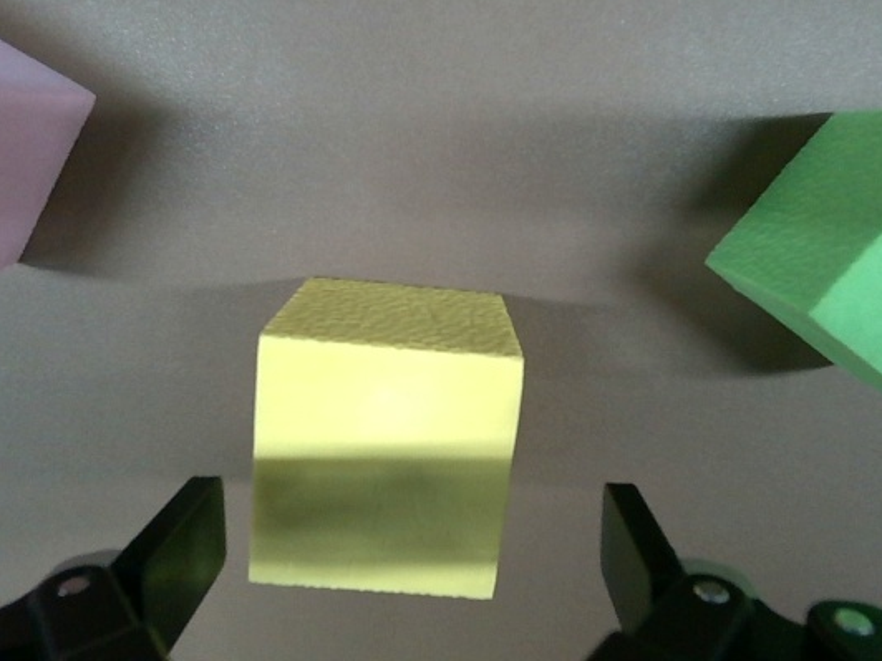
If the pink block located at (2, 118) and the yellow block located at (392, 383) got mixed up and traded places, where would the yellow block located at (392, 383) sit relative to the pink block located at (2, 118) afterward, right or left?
left

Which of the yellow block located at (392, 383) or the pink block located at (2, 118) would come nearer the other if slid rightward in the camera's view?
the pink block

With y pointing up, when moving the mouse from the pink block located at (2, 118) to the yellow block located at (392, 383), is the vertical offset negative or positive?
negative

